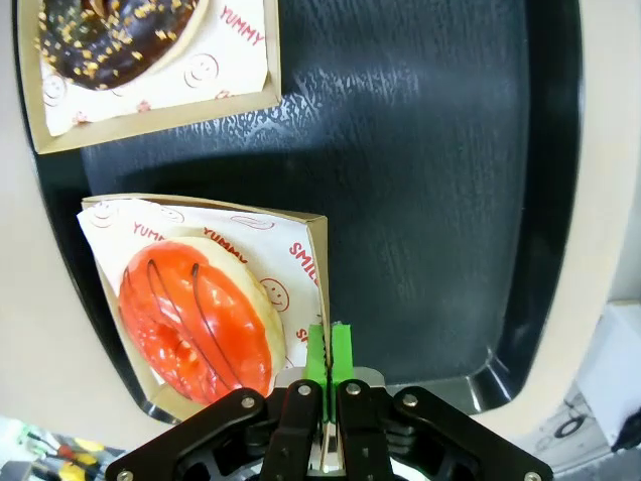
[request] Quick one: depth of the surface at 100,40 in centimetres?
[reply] Its depth is about 11.5 cm.
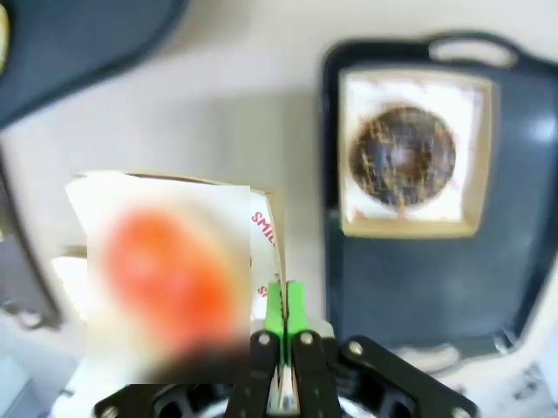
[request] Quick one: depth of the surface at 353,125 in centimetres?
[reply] Its depth is about 24.7 cm.
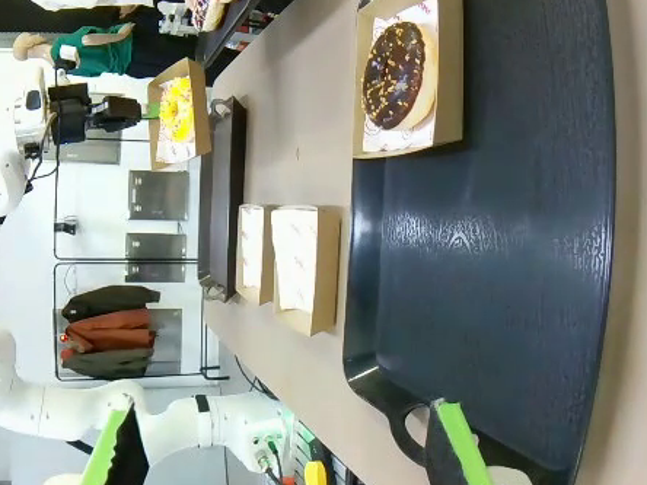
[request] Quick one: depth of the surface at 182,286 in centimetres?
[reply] Its depth is about 445.8 cm.
